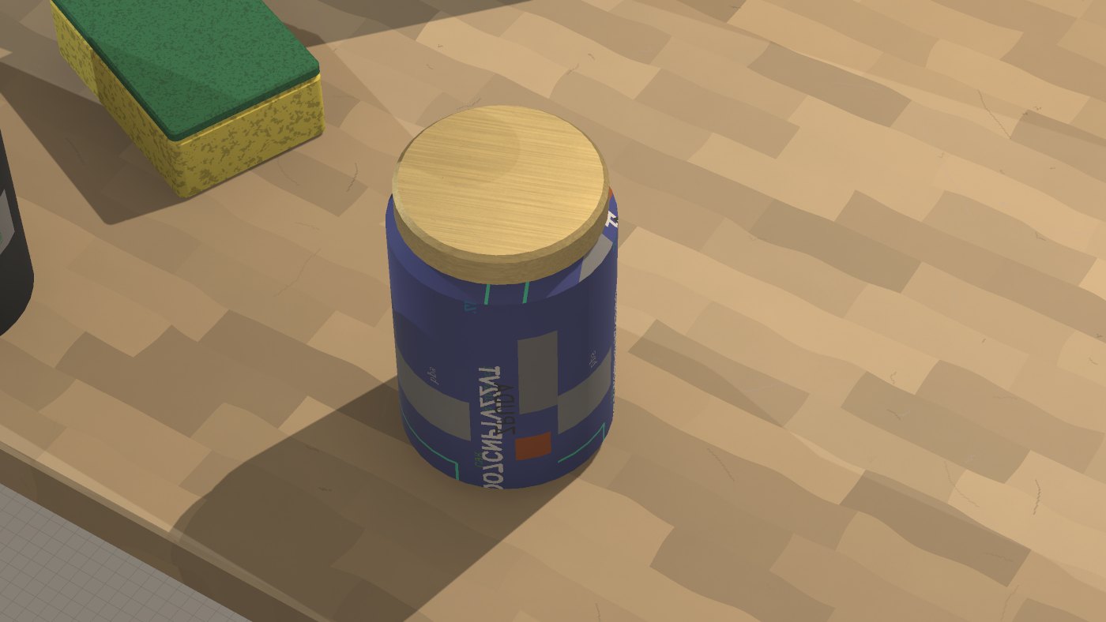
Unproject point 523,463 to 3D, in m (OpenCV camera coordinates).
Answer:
(-0.011, 0.057, 0.972)

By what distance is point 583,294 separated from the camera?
0.92 m

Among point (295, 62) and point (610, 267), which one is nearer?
point (610, 267)

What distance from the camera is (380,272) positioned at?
41.79 inches

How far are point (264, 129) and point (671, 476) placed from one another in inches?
9.23

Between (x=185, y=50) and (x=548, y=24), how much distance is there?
0.17 metres

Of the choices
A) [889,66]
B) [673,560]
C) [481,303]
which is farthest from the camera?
[889,66]

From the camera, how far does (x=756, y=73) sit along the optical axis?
1.14m

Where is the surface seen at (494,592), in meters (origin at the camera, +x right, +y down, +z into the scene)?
(-0.022, 0.103, 0.960)

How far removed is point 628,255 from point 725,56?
124mm

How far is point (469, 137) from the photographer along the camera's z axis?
3.041 ft

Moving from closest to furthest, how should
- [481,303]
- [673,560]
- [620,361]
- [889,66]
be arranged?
[481,303]
[673,560]
[620,361]
[889,66]

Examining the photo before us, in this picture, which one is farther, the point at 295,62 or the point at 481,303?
the point at 295,62

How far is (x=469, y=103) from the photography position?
1125mm

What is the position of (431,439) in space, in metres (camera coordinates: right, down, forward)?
(-0.045, 0.048, 0.976)

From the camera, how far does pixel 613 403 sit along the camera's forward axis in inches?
39.34

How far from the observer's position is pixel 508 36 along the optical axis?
45.32 inches

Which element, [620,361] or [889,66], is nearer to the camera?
[620,361]

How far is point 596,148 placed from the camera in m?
0.93

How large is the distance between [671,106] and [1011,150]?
5.71 inches

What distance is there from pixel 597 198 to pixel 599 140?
205 mm

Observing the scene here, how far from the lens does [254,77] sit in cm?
107.8

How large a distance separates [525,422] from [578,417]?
0.02 meters
